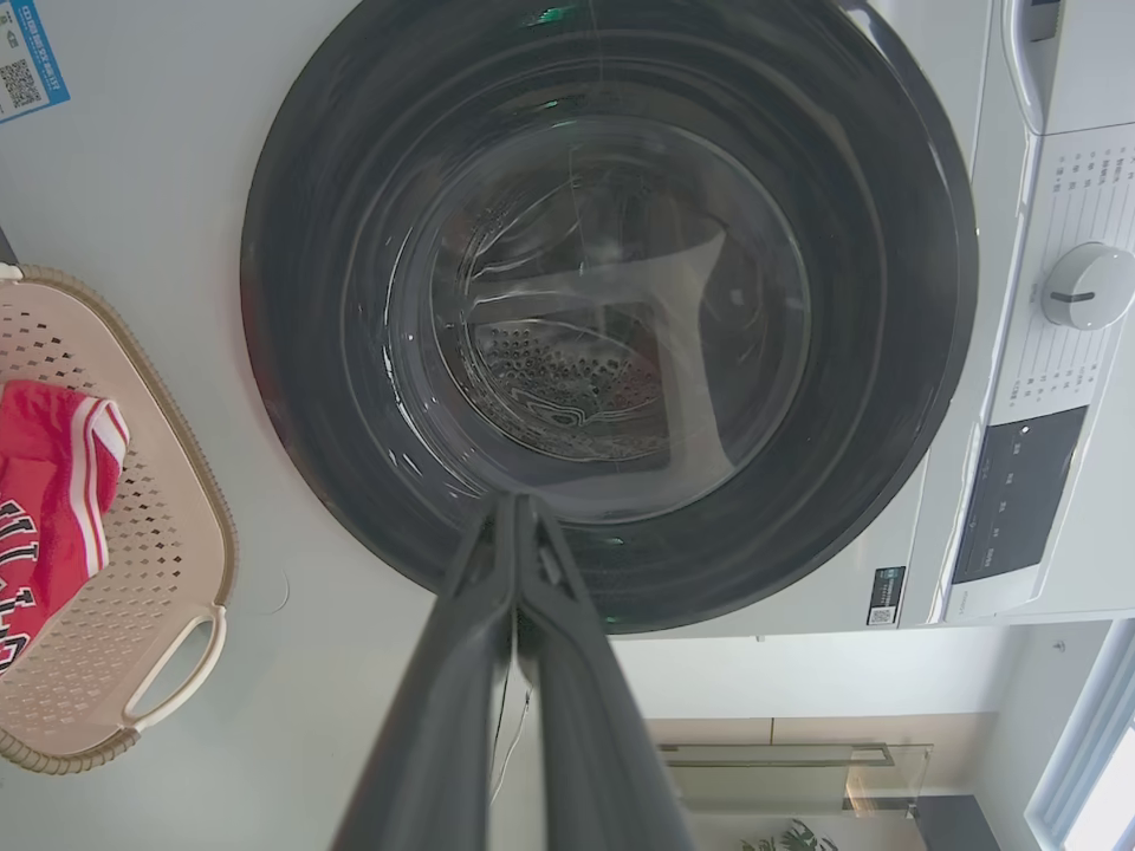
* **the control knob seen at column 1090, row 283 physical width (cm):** 6
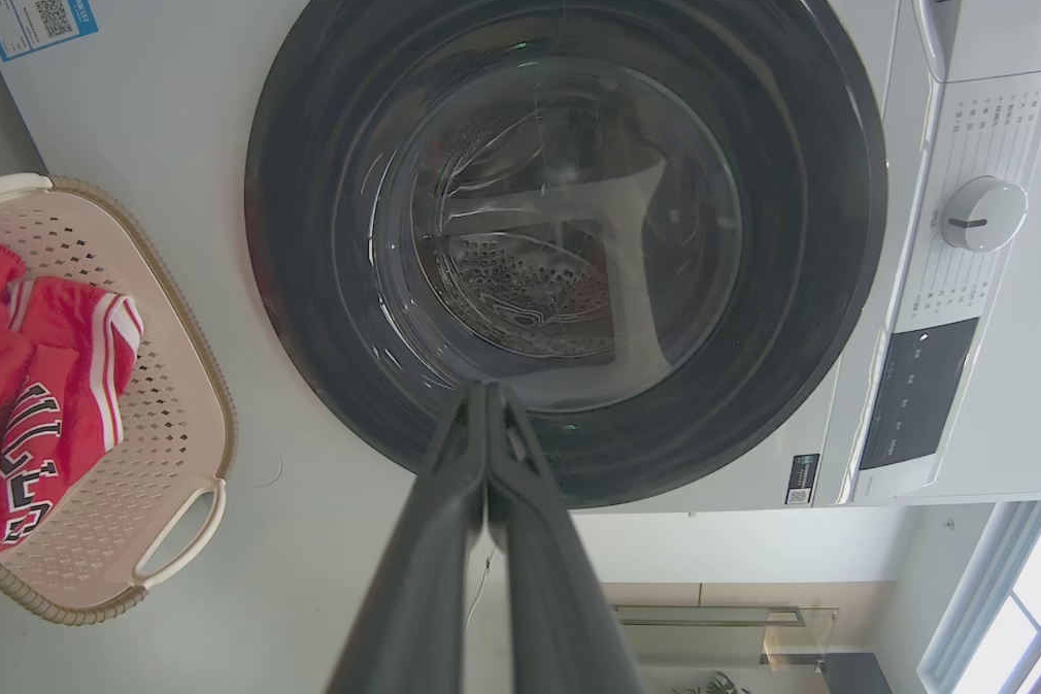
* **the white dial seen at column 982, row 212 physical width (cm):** 6
